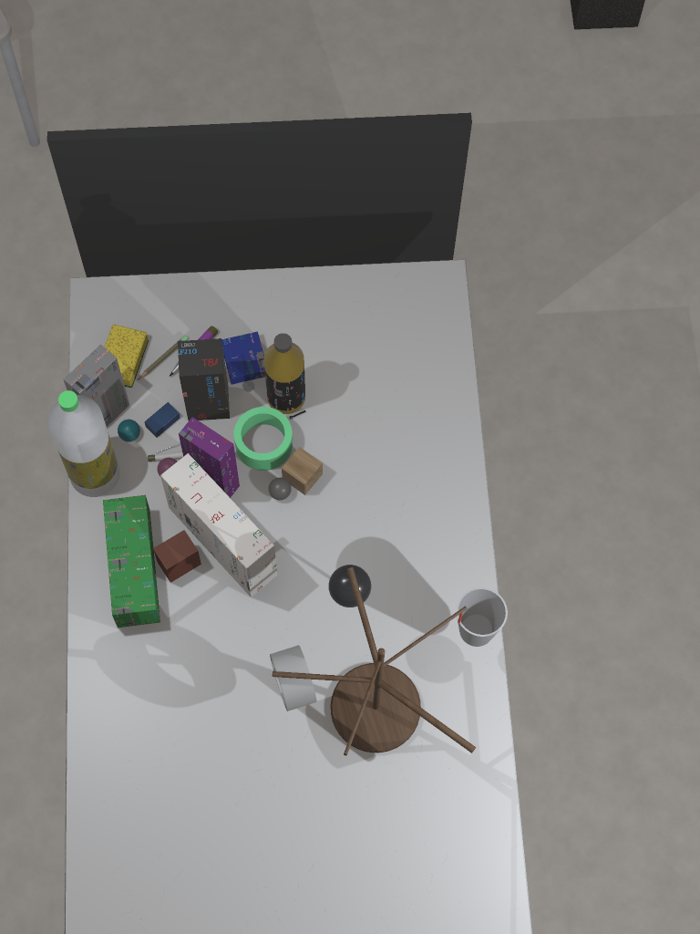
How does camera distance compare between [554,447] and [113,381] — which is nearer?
[113,381]

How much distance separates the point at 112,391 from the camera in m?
2.763

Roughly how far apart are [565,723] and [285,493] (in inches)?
44.55

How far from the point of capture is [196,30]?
168.47 inches

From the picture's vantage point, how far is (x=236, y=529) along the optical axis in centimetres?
261.0

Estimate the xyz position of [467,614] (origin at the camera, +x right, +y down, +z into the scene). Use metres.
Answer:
(0.190, 0.238, 2.600)

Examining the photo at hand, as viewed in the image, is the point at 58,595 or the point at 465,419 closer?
the point at 465,419

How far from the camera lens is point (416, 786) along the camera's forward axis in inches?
102.68

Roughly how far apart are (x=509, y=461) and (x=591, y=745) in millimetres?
697

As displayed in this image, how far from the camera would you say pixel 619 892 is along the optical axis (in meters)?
3.439

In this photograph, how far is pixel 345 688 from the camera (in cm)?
265.5

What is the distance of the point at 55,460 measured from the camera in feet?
12.484

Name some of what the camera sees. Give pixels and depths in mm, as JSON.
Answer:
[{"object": "cube", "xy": [302, 471], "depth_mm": 2761}, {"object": "pencil", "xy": [162, 358], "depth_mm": 2887}]

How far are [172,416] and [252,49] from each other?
5.754 feet

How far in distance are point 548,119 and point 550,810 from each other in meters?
1.791

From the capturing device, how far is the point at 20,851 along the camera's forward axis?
136.17 inches

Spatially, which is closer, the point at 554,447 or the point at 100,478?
the point at 100,478

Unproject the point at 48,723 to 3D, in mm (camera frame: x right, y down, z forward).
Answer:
(-669, 570, 3565)
